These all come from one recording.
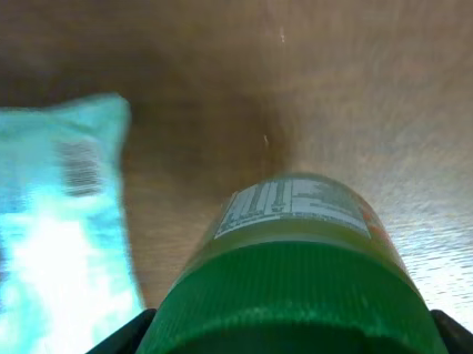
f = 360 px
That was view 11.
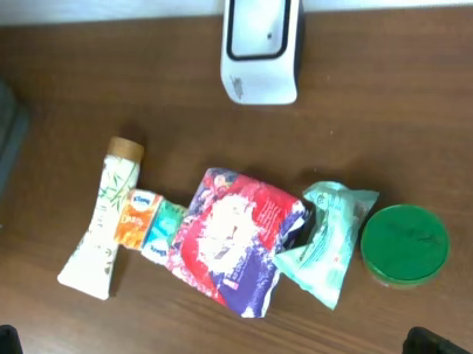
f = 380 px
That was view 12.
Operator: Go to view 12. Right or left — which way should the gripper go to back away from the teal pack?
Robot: Left.
